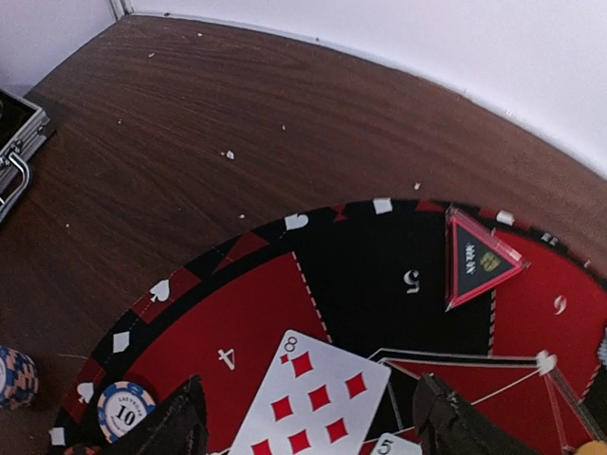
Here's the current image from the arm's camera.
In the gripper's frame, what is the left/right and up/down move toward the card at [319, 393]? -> It's 0.4 cm to the right and 5.5 cm down in the gripper's frame.
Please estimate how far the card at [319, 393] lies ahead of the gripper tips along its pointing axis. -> 4.2 cm or so.
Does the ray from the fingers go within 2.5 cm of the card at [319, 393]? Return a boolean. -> false
